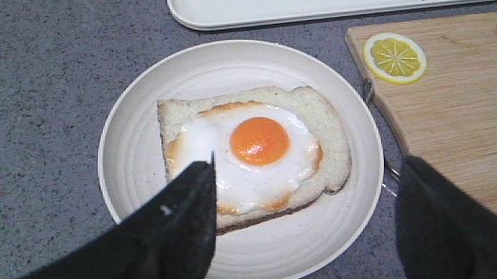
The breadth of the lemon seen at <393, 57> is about 2.2 in.
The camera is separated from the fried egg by 12.9 in.
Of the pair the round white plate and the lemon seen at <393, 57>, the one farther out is the lemon.
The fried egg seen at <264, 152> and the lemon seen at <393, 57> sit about 6.3 in from each other.
